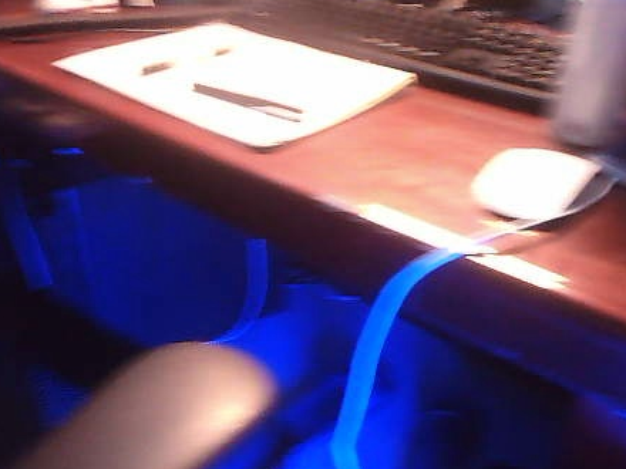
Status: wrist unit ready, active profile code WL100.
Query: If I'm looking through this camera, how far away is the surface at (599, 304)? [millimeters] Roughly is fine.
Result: About 365 mm
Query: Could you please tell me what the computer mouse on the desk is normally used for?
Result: It is normally used to move a pointer and click on things on a computer screen.
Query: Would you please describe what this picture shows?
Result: A blurry view of a reddish-brown desk with a white mouse, a keyboard and a bright white pad or sheet with a dark slender item on it, above a blue-lit space with a rounded beige shape in the foreground.
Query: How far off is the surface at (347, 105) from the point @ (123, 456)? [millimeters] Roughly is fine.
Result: About 374 mm
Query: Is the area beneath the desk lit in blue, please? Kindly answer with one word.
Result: Yes
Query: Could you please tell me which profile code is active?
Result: The active profile code is WL100.
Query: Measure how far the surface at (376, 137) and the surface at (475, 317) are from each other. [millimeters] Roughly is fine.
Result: About 205 mm
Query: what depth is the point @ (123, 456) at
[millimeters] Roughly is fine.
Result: About 329 mm
